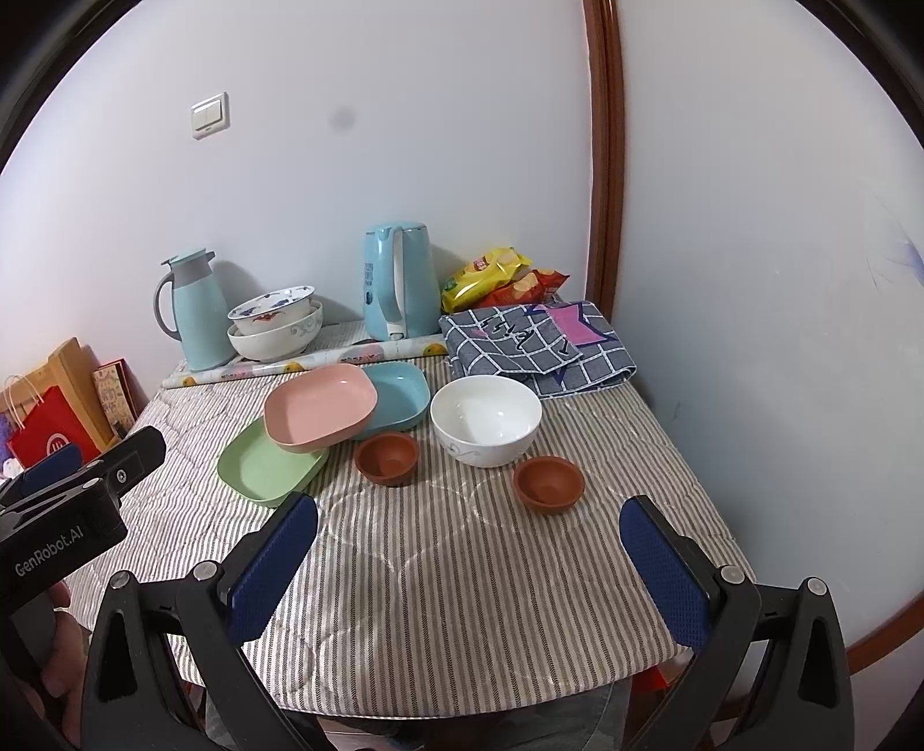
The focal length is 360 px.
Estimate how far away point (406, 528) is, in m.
0.328
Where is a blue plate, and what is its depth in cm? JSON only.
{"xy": [399, 382], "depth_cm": 51.4}
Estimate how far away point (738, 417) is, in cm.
40.5
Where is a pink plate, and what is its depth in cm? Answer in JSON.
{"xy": [322, 408], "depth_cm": 43.3}
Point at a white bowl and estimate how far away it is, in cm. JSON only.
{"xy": [485, 418], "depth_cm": 43.2}
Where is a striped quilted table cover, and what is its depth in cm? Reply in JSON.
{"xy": [434, 598], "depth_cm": 27.2}
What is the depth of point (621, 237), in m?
0.651
